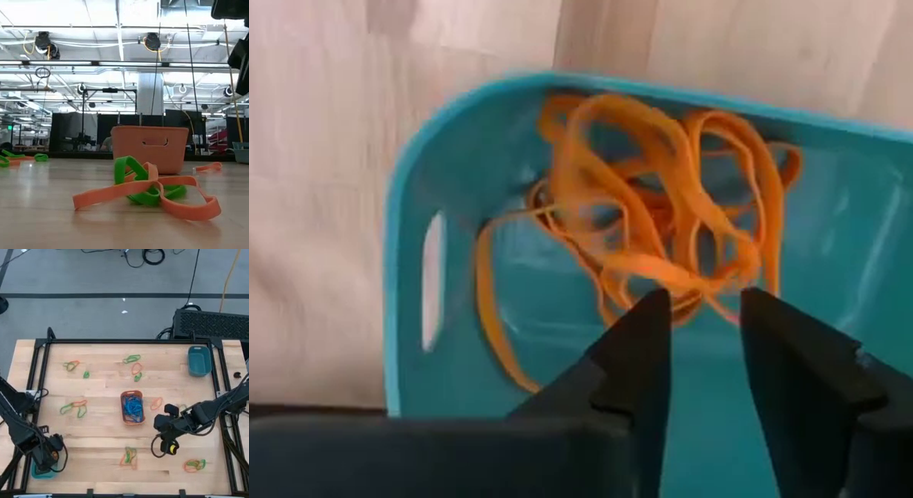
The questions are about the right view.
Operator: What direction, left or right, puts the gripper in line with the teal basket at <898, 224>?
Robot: Right
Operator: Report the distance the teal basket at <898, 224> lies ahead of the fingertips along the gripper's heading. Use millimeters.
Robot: 62 mm
